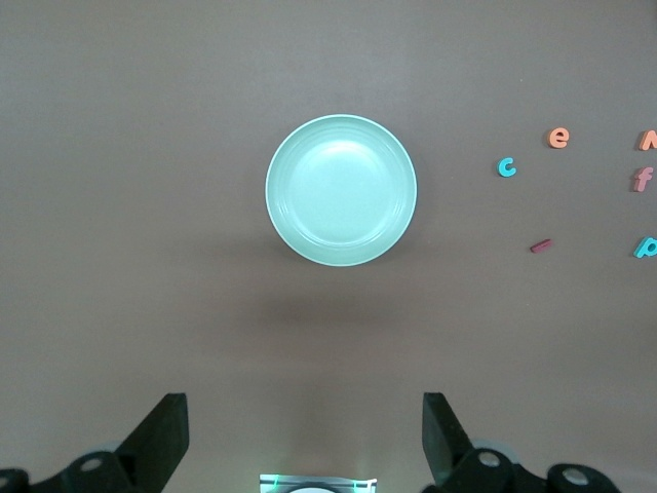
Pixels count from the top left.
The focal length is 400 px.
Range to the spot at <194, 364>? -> 60.9 centimeters.
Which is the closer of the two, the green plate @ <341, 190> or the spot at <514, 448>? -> The green plate @ <341, 190>.
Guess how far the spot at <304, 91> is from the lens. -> 51.4 centimeters.
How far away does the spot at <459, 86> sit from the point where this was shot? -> 51.1 centimeters.
